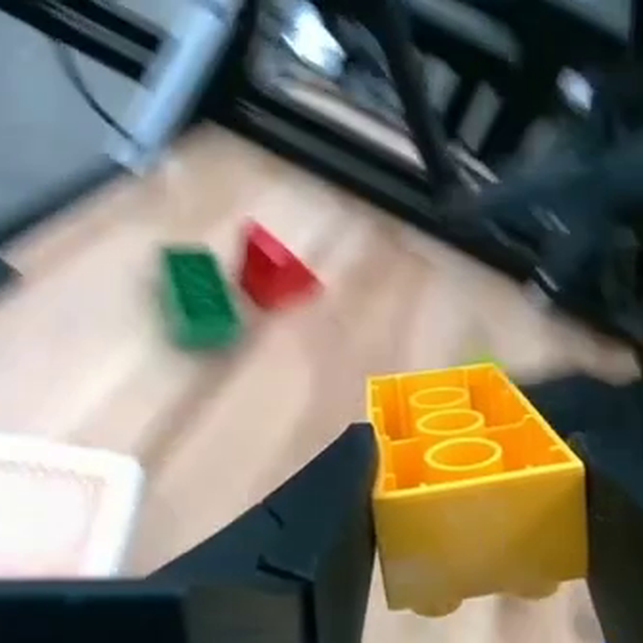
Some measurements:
- true width of the yellow brick: 3.1 centimeters
